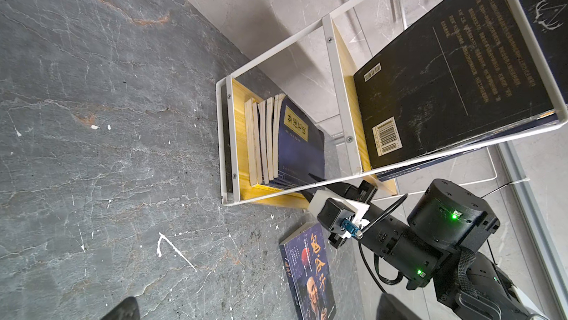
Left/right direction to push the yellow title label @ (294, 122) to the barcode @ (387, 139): right.
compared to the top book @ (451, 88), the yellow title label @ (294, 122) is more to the left in this shot.
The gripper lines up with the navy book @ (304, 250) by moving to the right.
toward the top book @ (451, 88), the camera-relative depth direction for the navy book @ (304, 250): closer
